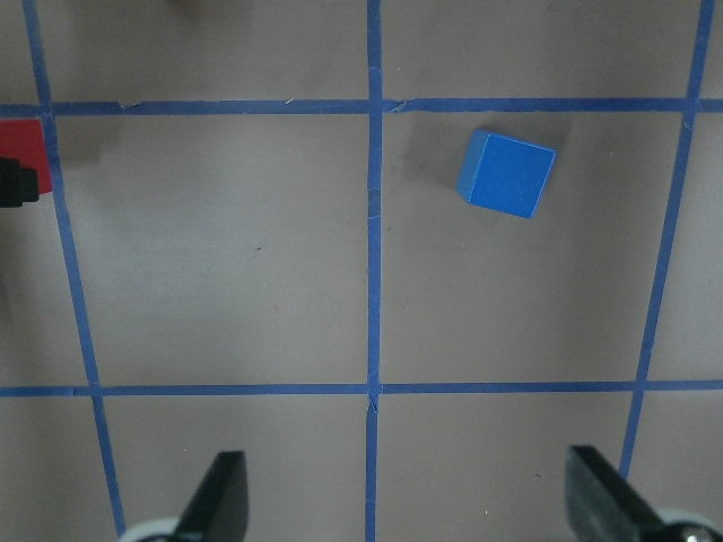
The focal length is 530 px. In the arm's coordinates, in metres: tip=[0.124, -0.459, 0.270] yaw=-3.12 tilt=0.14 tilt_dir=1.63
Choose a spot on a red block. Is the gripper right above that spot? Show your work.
Red block: at (20, 136)
Going straight down, the gripper lands at: (376, 258)
Gap right in the image ≈ -0.232 m
Gap up in the image ≈ 0.103 m
Image right, in the arm's axes = (cos(yaw), sin(yaw)) = (cos(-3.12), sin(-3.12)) = (-1.000, -0.022)
Image up, in the arm's axes = (-sin(yaw), cos(yaw)) = (0.022, -1.000)
Move = gap right × image right + gap up × image up = -0.232 × (-1.000, -0.022) + 0.103 × (0.022, -1.000) = (0.234, -0.098) m
Goal = tip + move = (0.124, -0.459) + (0.234, -0.098) = (0.358, -0.557) m
Length of the move = √(0.234² + (-0.098)²) = 0.254 m
Lined up (within 0.02 m)? 0.254 ≥ 0.02, so no
